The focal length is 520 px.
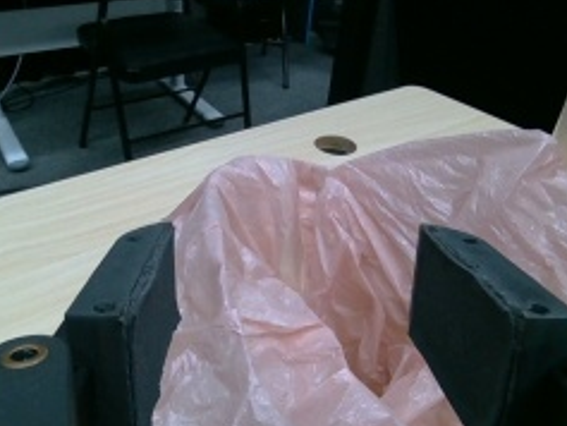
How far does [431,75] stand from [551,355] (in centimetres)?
170.2

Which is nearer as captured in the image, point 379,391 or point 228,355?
point 228,355

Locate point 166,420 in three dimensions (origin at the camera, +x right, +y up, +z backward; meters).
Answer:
(-0.032, -0.057, -0.138)

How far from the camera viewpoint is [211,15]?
7.003 ft

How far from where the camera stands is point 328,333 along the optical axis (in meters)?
0.189

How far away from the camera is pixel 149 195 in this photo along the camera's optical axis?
49.3 cm

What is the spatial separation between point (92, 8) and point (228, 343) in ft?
6.679

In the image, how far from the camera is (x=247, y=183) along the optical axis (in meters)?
0.254

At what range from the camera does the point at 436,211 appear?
22.2cm

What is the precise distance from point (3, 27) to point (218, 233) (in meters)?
1.929

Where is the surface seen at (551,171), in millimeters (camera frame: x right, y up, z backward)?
(96, 15, -194)

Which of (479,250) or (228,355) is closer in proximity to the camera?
(479,250)

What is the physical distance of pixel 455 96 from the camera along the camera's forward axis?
1620 mm

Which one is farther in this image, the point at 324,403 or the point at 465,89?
the point at 465,89

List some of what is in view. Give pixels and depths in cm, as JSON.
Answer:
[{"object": "bag", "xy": [295, 264], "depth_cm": 26.1}]

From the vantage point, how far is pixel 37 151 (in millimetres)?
1748

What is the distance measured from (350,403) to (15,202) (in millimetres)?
414

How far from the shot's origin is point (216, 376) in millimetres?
141
